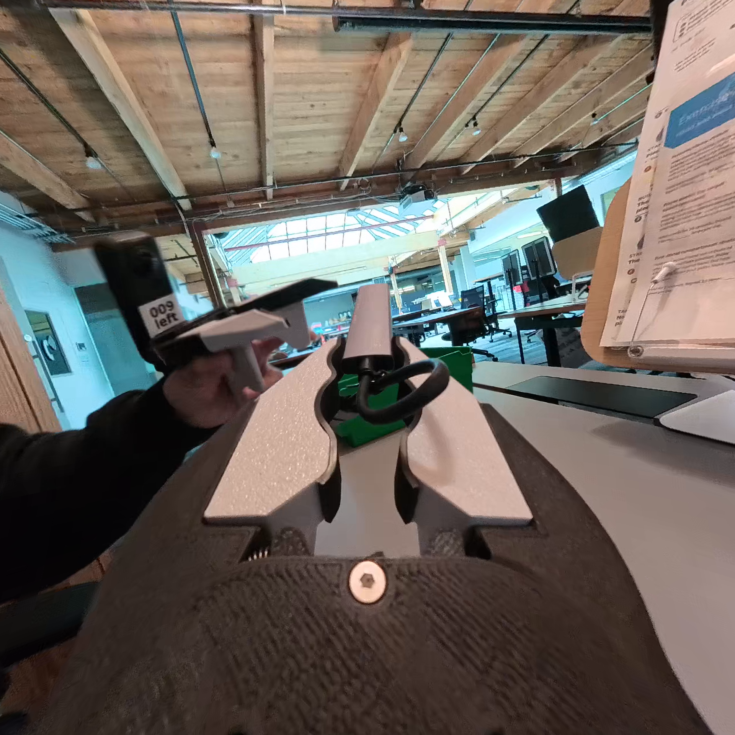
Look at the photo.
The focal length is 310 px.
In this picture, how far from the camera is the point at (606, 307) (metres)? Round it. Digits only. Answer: 0.36
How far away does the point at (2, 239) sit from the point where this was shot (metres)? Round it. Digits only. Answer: 3.43
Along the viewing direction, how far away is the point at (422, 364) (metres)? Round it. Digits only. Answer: 0.11
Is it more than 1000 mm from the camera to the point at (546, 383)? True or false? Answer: false
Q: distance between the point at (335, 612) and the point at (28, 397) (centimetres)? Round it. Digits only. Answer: 95
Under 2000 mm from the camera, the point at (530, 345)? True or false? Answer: false
